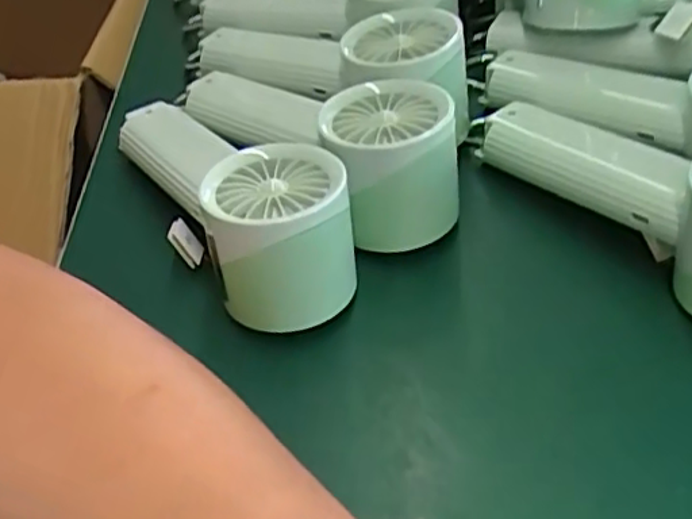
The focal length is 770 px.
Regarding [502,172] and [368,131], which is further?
[502,172]

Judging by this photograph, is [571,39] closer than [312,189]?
No

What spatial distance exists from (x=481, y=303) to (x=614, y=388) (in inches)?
2.54

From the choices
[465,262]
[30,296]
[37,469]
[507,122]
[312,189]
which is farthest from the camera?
[507,122]

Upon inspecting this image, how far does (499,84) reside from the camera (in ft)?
1.409

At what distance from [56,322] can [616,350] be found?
22.8 centimetres

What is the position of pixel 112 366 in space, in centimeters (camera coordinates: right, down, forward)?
(-7.5, 3.5, 24.5)

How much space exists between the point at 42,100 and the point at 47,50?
0.931 feet

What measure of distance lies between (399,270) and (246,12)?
23.7 centimetres

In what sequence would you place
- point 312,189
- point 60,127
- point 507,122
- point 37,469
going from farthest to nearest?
point 60,127, point 507,122, point 312,189, point 37,469

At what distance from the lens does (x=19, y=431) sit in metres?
0.232

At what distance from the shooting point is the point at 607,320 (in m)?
0.340

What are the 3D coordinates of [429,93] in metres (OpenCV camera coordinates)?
(0.038, -0.076, 0.353)

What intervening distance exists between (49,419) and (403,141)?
18.3 cm

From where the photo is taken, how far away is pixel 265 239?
0.984 ft

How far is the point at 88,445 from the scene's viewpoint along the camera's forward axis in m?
0.228

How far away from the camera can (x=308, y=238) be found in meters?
0.304

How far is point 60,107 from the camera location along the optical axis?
0.524 meters

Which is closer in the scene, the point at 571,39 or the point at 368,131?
the point at 368,131

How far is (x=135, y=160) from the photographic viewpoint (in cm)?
41.5

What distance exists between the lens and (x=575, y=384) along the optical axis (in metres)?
0.320

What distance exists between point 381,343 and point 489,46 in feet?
0.663

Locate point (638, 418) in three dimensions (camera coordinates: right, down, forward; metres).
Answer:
(0.118, 0.064, 0.312)
